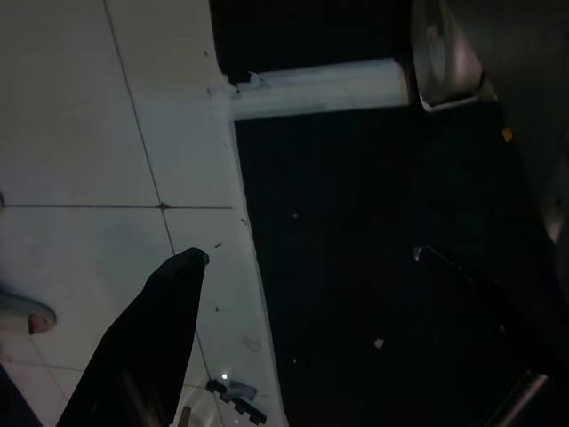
Q: quick q: the spot at pixel (433, 114) under 0.5 meters from the cam? Reply YES or NO.
A: YES.
Q: What's the z-distance of the spot at pixel (361, 105) from the camera?
A: 0.451 meters.
Q: What's the distance to the spot at pixel (188, 289) from the camera position?
A: 0.092 meters.
Q: Tell me which of the spot at pixel (43, 366) and the spot at pixel (473, 295) sits nearer to the lens.
A: The spot at pixel (473, 295).
Q: In this picture, how far from the camera is the spot at pixel (122, 380)?
A: 0.066 meters.
Q: Distance between the spot at pixel (122, 380) and the spot at pixel (43, 366) please
A: 1.116 meters.
